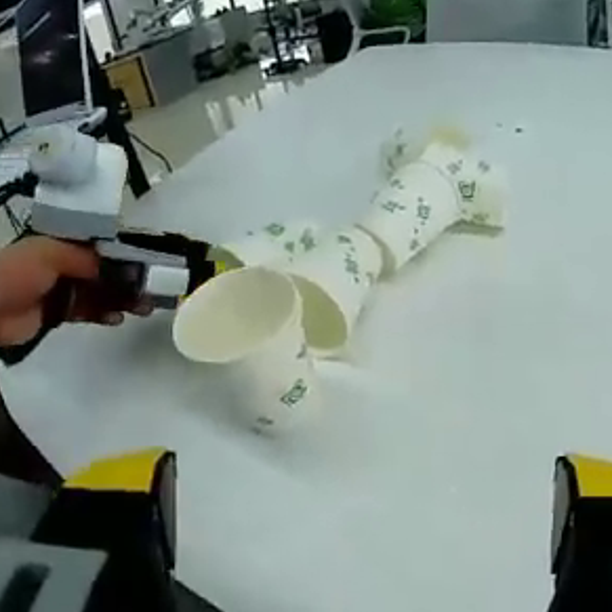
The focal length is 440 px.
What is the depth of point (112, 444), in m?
0.273
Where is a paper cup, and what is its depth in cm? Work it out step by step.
Position in the image: (333, 274)
Edges: (289, 268), (363, 302)
Span in the image = sqrt((363 - 289)^2 + (302 - 268)^2) = 81 px
True span: about 5.8 cm
Distance from the camera = focal length * true span / span in the image = 440 * 5.8 / 81 = 31.5 cm
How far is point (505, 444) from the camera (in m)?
0.234
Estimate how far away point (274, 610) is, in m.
0.172
